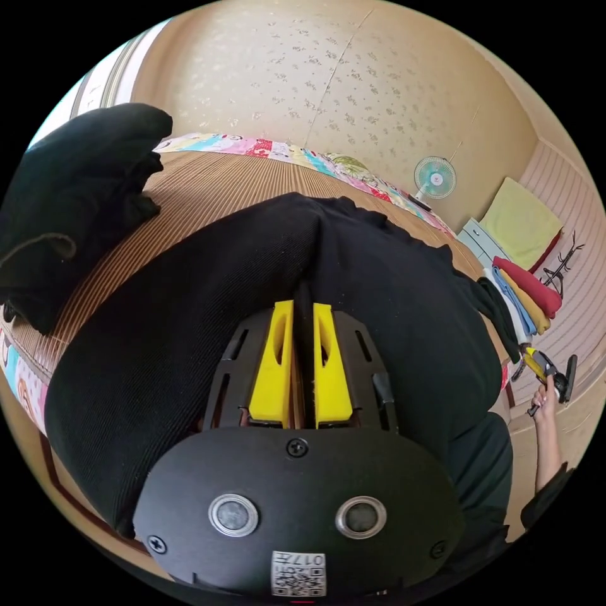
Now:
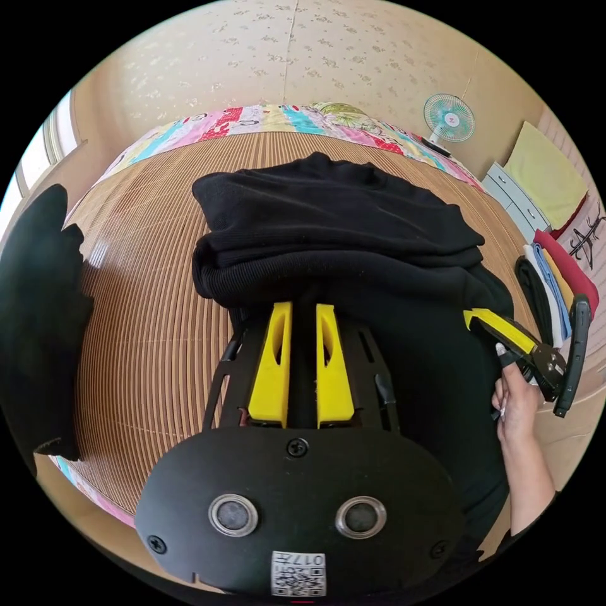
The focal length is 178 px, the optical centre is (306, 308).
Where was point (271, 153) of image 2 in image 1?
[303, 183]
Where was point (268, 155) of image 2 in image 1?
[300, 184]
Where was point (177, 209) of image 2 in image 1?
[244, 188]
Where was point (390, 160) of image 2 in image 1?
[383, 206]
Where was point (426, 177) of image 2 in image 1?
[409, 221]
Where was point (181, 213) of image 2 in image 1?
[249, 191]
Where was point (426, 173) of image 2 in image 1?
[409, 219]
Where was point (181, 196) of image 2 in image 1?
[245, 183]
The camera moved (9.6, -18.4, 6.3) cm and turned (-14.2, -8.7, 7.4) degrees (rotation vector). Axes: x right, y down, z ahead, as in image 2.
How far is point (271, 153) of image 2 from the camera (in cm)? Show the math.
Same point in image 1: (303, 183)
Lens distortion: too large to triangulate
Depth by eye ≈ 36.9 cm
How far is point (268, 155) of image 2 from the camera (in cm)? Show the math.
Same point in image 1: (300, 184)
Lens distortion: too large to triangulate
Depth by eye ≈ 36.2 cm
